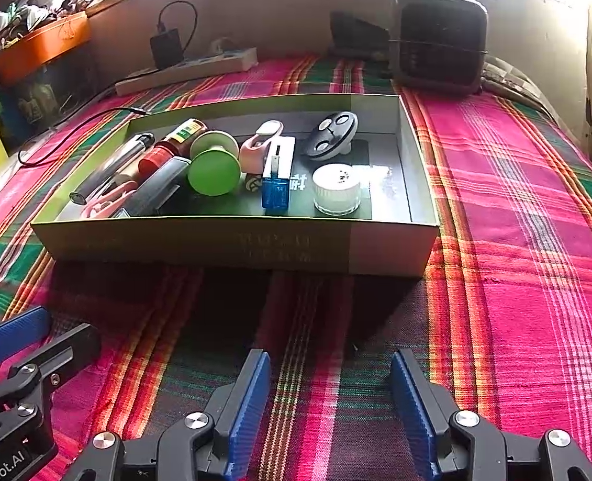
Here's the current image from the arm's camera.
> The white-lidded jar at pixel (338, 188) vs the point at (121, 370): is the first one nearer the camera? Write 1 for yes and 0 for no.
0
> Looking at this photo, what's the depth of the dark speaker-like box at pixel (440, 39)?
29.5cm
> Find the distance between the green spool at pixel (213, 165) and the camera.
19.1cm
> Give me the depth of the shallow green cardboard box at pixel (236, 246).
14.8cm
> Does the gap between the lens and the point at (281, 442) exceed 5cm? Write 1 for yes and 0 for no.
1
> Figure out whether the point at (390, 48) or the point at (525, 303) is nearer the camera.
the point at (525, 303)
> Estimate, in the real 3D scene, the distance from the green spool at pixel (213, 165) to the point at (390, 48).
29.0cm
